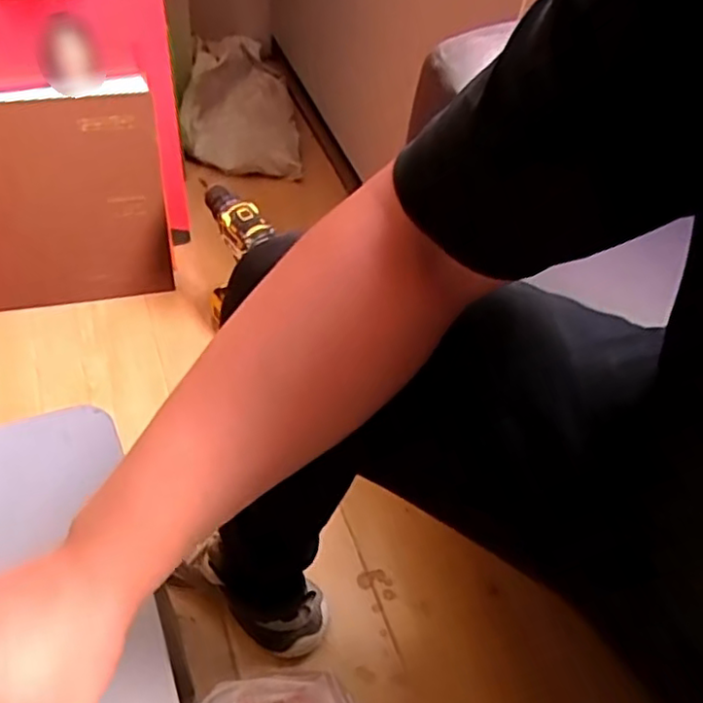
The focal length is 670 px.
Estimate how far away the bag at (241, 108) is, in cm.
139.0
